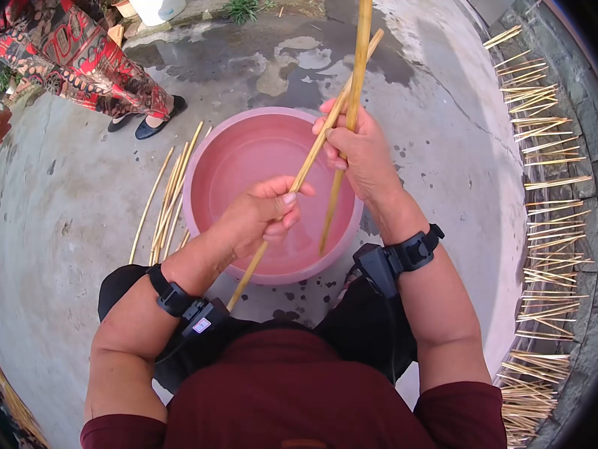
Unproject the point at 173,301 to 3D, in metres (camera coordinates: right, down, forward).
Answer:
(-0.145, 0.091, 0.227)

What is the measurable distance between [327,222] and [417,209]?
0.168 meters

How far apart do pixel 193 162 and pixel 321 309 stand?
0.595m

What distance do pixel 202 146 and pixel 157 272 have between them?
45.4 cm

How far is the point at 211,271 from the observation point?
255 millimetres

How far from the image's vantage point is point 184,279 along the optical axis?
0.235 m

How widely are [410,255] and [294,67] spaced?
35.23 inches

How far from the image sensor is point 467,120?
2.791ft

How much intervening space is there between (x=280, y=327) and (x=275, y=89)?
2.658 ft

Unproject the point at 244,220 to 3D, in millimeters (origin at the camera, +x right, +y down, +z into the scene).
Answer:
(-59, -5, 245)

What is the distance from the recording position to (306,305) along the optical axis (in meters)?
0.706

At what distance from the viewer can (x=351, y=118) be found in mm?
221

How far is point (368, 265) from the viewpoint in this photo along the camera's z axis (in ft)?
0.815

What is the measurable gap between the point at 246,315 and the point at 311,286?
23.5cm

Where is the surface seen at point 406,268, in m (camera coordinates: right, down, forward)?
(0.124, 0.050, 0.242)

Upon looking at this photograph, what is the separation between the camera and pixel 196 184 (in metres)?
0.587

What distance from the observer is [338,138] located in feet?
0.728

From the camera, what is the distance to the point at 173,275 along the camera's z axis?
0.232 m
